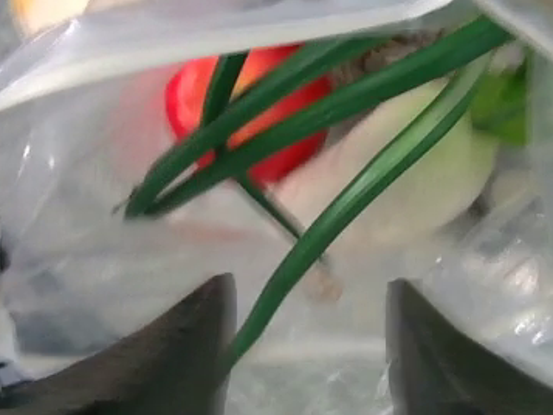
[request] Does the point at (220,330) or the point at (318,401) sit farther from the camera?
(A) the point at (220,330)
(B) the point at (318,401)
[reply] B
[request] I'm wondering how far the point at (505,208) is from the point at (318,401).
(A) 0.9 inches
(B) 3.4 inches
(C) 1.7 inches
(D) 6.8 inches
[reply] D
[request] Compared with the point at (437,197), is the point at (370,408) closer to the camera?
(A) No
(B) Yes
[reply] A
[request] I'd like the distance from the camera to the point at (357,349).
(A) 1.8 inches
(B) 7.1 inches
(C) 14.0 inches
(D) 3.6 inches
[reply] C
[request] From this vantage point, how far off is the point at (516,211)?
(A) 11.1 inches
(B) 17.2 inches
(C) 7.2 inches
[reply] A
